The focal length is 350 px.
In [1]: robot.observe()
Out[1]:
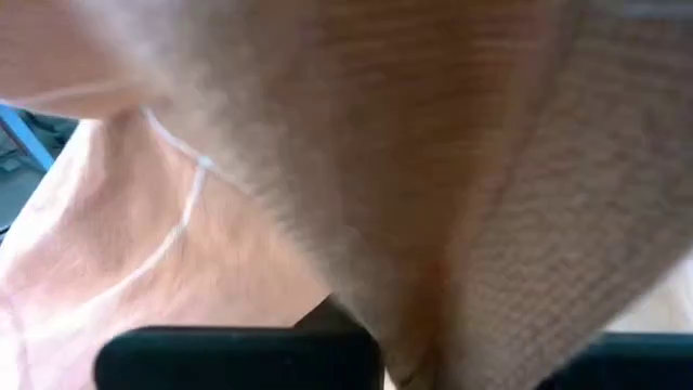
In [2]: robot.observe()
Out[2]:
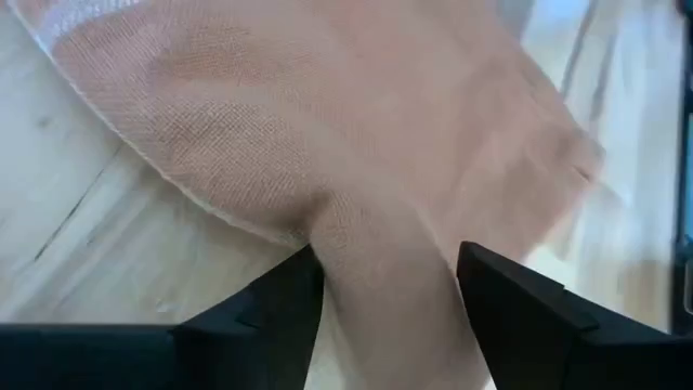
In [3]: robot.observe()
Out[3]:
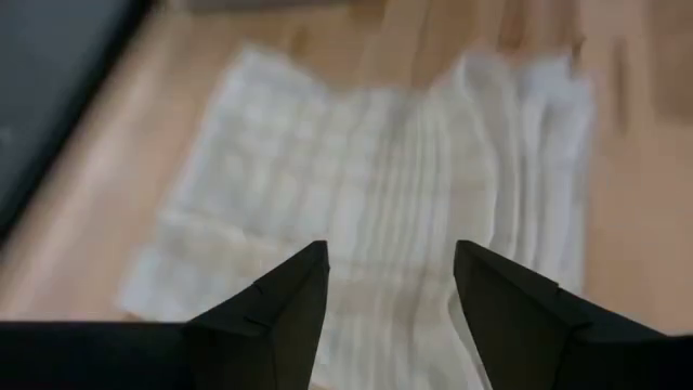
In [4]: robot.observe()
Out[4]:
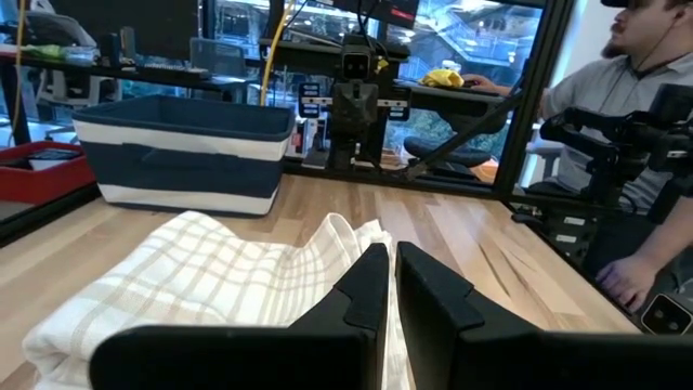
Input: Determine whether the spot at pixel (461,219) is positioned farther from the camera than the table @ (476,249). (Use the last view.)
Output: Yes.
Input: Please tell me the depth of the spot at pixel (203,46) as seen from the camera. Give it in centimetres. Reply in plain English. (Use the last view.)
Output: Relative to the camera, the spot at pixel (203,46) sits at a depth of 279.8 cm.
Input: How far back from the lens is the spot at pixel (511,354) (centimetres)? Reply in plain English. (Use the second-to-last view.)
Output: From the lens, the spot at pixel (511,354) is about 7.3 cm away.
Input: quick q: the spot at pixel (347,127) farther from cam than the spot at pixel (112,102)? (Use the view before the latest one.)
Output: No.
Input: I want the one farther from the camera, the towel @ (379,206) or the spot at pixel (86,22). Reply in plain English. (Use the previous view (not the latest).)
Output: When the towel @ (379,206) and the spot at pixel (86,22) are compared by camera distance, the farther is the spot at pixel (86,22).
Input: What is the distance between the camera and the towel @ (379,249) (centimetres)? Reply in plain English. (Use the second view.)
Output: The depth at the towel @ (379,249) is 10.7 cm.
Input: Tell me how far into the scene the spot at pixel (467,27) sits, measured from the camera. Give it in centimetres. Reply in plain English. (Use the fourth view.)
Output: The depth at the spot at pixel (467,27) is 289.5 cm.
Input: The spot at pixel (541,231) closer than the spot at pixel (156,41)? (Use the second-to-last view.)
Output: Yes.
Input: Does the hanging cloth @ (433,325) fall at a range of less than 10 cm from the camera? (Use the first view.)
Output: Yes.
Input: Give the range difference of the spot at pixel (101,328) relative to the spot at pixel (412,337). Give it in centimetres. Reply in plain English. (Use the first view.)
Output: The camera's distance to the spot at pixel (101,328) is greater than its distance to the spot at pixel (412,337) by 14.1 cm.
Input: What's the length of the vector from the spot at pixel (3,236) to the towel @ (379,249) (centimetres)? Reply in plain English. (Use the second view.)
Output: Measured point to point, the spot at pixel (3,236) and the towel @ (379,249) are 10.7 cm apart.
